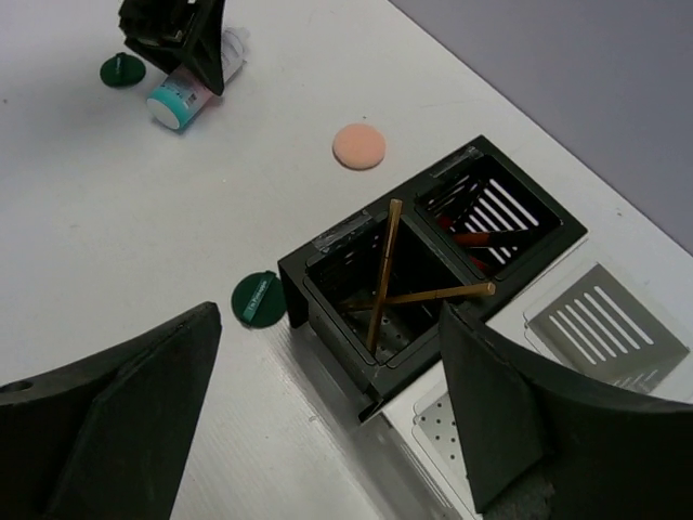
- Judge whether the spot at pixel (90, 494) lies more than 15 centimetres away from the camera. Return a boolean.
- false
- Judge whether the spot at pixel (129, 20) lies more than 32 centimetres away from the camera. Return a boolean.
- true
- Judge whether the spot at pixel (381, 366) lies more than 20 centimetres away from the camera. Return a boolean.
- true
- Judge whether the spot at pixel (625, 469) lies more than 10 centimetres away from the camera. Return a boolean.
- false
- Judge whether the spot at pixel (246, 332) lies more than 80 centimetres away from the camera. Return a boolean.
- false
